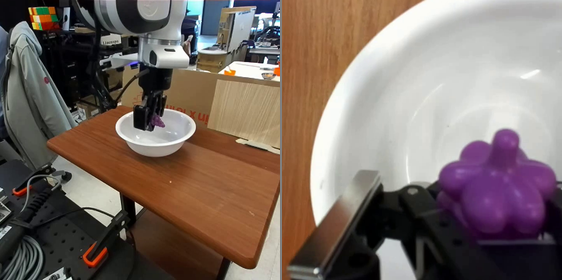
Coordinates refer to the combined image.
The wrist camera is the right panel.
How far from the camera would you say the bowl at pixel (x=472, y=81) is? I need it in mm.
~202 millimetres
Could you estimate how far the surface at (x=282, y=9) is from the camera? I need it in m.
~0.205 metres
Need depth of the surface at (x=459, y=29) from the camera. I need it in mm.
~152 millimetres
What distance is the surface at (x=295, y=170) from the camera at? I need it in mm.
~234 millimetres
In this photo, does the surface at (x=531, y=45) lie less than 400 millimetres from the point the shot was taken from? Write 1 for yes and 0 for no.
1
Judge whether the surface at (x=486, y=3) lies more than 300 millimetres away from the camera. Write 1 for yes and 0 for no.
0
